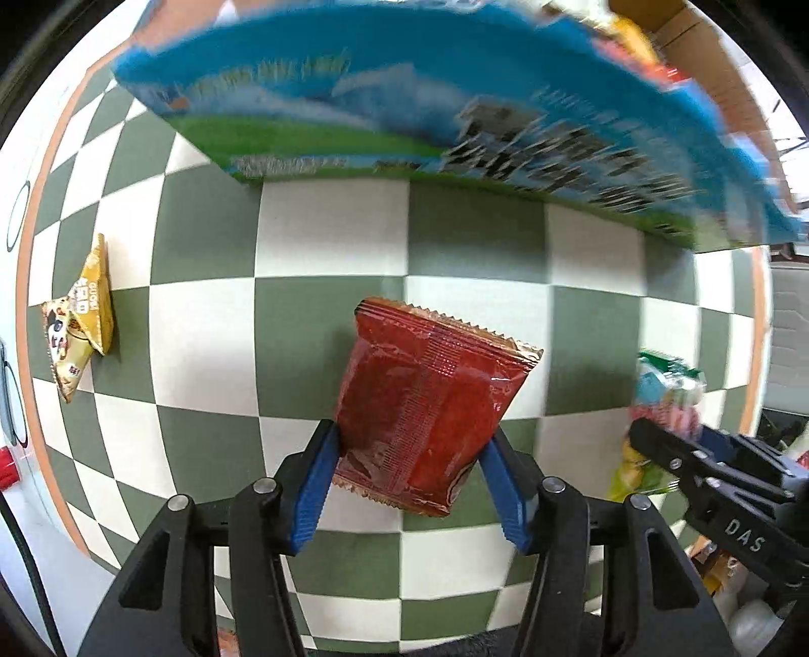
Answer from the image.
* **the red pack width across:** 5.5 cm
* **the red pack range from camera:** 10.0 cm
